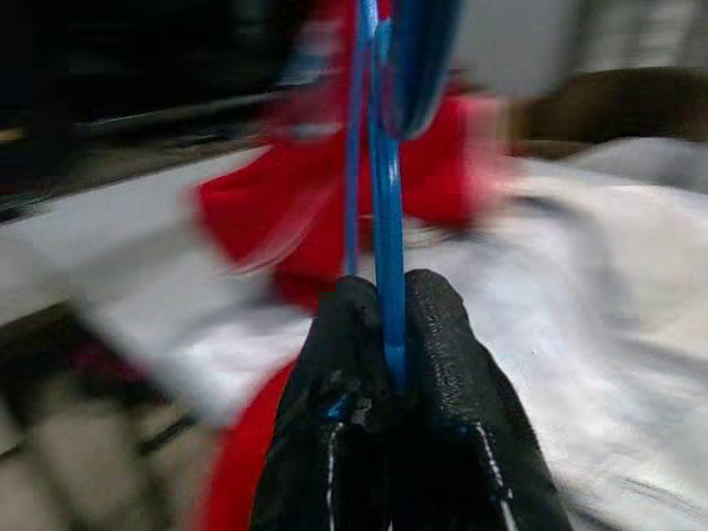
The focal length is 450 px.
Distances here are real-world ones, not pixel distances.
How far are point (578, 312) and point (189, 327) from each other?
11.23 inches

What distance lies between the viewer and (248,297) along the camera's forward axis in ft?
1.298

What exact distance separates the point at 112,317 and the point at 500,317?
30.5 cm

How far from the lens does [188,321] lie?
371 mm

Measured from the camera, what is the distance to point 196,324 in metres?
0.366

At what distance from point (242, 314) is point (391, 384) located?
12.73 inches

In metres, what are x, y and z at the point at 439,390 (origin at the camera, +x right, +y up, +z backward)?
(0.011, -0.017, -0.061)

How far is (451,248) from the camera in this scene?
32.9 cm

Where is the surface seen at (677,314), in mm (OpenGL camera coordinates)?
(213, -32, -298)

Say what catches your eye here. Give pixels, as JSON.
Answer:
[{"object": "thin blue hanger", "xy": [382, 165]}]

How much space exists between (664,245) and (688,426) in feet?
0.458

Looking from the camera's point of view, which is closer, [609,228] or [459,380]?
[459,380]

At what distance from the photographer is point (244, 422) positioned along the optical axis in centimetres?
26.2

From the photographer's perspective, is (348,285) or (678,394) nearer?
(348,285)

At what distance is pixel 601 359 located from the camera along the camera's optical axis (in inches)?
10.91

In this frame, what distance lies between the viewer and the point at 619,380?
0.897 ft

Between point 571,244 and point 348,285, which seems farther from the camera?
point 571,244

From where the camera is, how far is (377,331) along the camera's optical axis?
7.3cm
